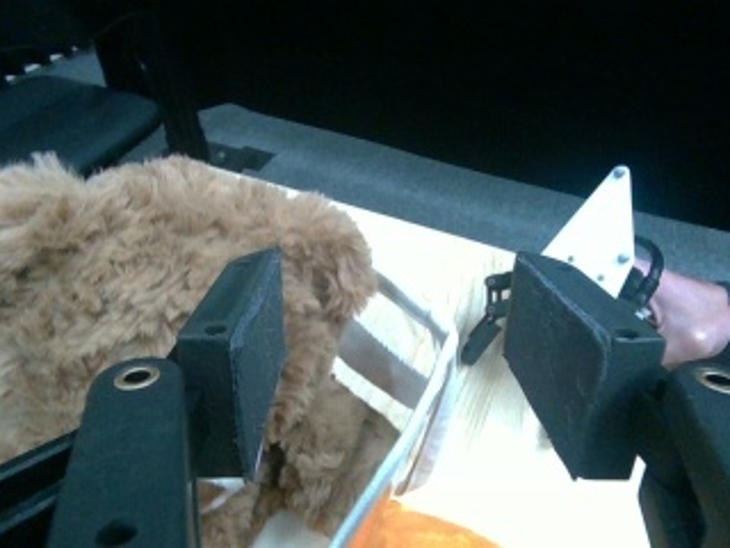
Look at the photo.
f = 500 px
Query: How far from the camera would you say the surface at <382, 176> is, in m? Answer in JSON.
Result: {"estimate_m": 1.58}
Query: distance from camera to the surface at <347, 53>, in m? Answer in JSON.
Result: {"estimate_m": 1.46}
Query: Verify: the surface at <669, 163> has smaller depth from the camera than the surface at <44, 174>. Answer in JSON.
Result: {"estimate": false}
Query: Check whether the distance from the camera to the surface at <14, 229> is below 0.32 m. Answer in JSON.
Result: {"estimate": true}
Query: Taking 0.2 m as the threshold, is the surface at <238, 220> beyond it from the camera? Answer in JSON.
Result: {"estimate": false}
